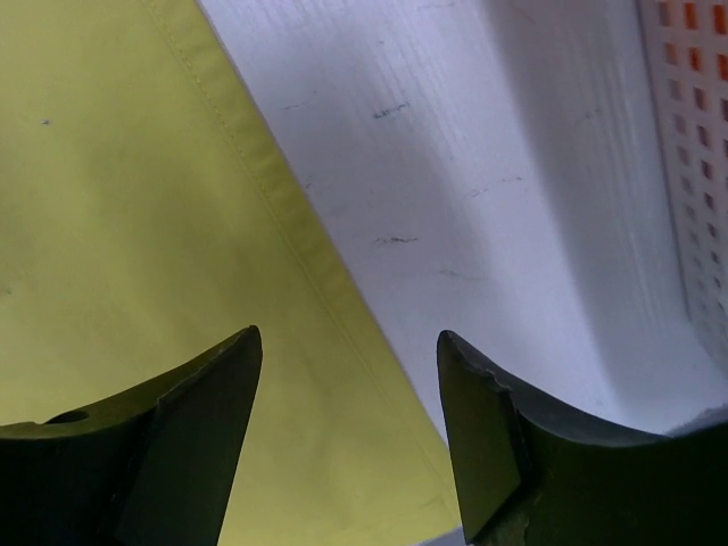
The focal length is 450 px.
1. Could you tell me how far apart point (585, 383) and point (289, 107) really are?
17.5 cm
2. depth of point (622, 193)
16.2 cm
3. Guess how far point (139, 65) is from the lens.
12.8 cm
4. Estimate how far from the lens point (289, 107) is.
13.8 cm
5. How far is point (242, 323) from me, looking through this camera?
17.2 cm
6. depth of point (585, 383)
20.5 cm
7. Determine whether point (373, 523) or point (432, 398) is closer to the camera.
Point (432, 398)
8. What distance separates point (373, 523) from point (622, 193)?
20.0 cm
